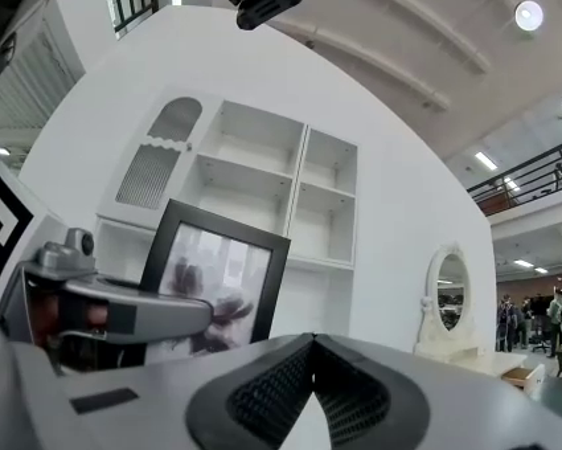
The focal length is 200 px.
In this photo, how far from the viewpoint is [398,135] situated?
4.671ft

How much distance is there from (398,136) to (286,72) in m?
1.027

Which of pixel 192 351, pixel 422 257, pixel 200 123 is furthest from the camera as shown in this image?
pixel 422 257

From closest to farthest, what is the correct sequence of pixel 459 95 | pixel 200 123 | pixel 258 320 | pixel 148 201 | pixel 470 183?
pixel 258 320 → pixel 148 201 → pixel 200 123 → pixel 459 95 → pixel 470 183

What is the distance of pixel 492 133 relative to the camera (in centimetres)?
268.7

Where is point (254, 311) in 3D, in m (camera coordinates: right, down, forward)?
(-0.025, 0.077, 0.170)

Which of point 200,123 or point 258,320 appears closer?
point 258,320

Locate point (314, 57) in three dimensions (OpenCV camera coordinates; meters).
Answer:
(0.233, -1.498, 1.505)

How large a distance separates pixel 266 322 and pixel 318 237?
0.867 meters

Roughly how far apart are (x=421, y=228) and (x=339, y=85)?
131.6 cm

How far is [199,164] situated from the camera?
812 mm

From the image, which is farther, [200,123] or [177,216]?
[200,123]

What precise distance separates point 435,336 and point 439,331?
0.051 meters

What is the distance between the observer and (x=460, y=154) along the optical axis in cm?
364.7

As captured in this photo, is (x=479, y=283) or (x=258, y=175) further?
(x=479, y=283)

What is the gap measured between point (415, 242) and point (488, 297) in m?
1.125

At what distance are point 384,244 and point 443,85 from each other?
5.182 m

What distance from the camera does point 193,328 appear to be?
0.451 feet

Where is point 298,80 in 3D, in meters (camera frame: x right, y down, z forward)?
(0.092, -1.085, 1.340)

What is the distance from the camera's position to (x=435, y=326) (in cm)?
93.9

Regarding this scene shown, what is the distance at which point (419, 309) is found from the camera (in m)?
1.003

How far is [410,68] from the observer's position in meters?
3.365

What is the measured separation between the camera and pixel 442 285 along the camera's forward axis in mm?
1112
